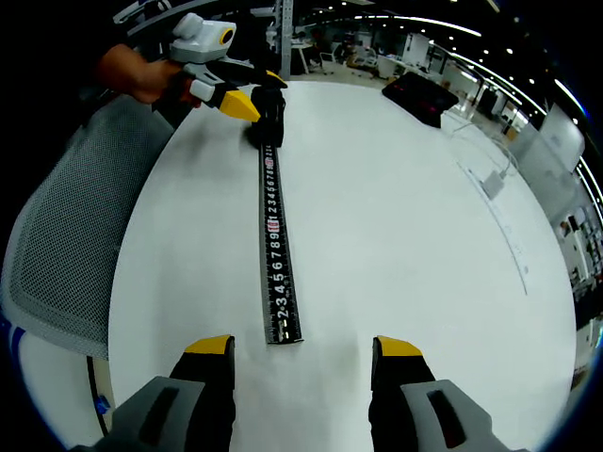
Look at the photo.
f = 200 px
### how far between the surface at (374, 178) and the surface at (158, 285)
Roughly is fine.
The distance is about 28 centimetres.

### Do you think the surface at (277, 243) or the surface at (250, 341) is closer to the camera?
The surface at (250, 341) is the nearer one.

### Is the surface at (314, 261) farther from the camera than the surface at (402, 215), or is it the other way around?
Looks like the surface at (402, 215).

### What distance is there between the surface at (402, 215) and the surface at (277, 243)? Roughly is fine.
That's roughly 15 centimetres.

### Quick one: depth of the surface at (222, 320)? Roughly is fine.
The surface at (222, 320) sits about 15 centimetres away.

